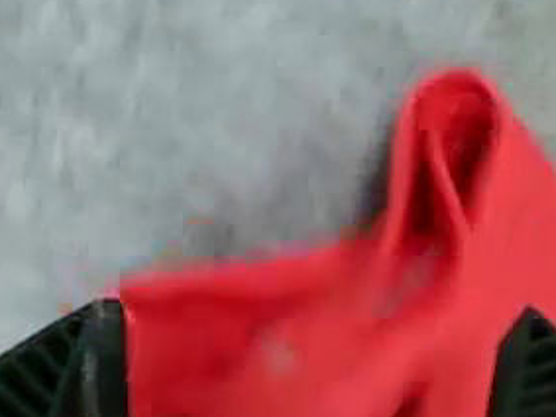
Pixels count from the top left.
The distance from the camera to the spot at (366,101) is 16.0 centimeters.
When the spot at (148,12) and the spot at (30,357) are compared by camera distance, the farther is the spot at (148,12).
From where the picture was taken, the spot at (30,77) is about 14.1 centimeters away.
